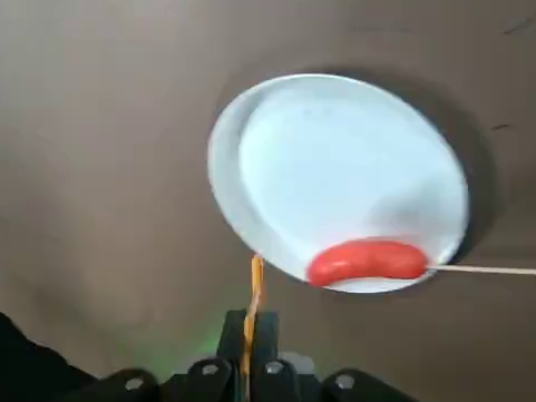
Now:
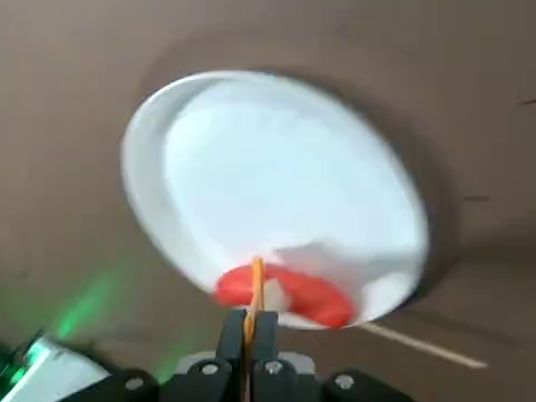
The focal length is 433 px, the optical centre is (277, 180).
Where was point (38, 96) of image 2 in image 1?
[140, 152]
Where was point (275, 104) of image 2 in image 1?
[314, 98]
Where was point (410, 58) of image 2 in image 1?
[404, 29]
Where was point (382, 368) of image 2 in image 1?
[477, 322]
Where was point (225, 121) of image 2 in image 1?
[281, 125]
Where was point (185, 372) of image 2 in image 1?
on the gripper
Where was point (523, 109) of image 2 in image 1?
[505, 40]
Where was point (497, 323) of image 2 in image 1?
out of view
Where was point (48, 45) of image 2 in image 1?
[142, 109]
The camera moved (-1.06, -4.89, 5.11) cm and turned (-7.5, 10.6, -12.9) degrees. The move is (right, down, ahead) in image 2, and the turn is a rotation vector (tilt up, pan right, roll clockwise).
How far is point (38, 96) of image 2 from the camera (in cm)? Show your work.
In image 1: (140, 152)
Lens distortion: small
Corrected for the turn = (140, 152) rotated by (7.5, -10.6, 12.9) degrees = (59, 47)
Shift in y = 47 - 96 = -49 px
Pixels from centre = 47 - 180 = -133 px
Depth = (focal length × move down - pixels from centre × move ahead) / shift = (433 × (-4.89) - (-133) × 5.11) / (-49) = (-2117.37 - (-679.63)) / (-49) = -1437.74 / (-49) = 29.3 cm
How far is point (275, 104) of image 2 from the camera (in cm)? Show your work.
In image 1: (314, 98)
Lens distortion: small
Corrected for the turn = (314, 98) rotated by (7.5, -10.6, 12.9) degrees = (259, 40)
Shift in y = 40 - 104 = -64 px
Pixels from centre = 40 - 180 = -140 px
Depth = (focal length × move down - pixels from centre × move ahead) / shift = (433 × (-4.89) - (-140) × 5.11) / (-64) = (-2117.37 - (-715.4)) / (-64) = -1401.97 / (-64) = 21.9 cm
